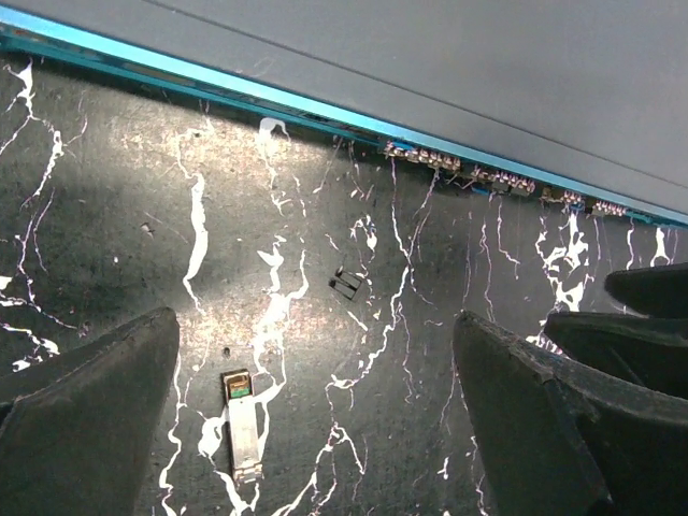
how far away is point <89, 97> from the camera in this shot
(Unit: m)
It's about 0.185 m away.
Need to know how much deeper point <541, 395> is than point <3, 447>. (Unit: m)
Around 0.028 m, I think.
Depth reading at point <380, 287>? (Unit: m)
0.263 m or so.
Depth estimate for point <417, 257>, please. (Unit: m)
About 0.271 m from the camera.
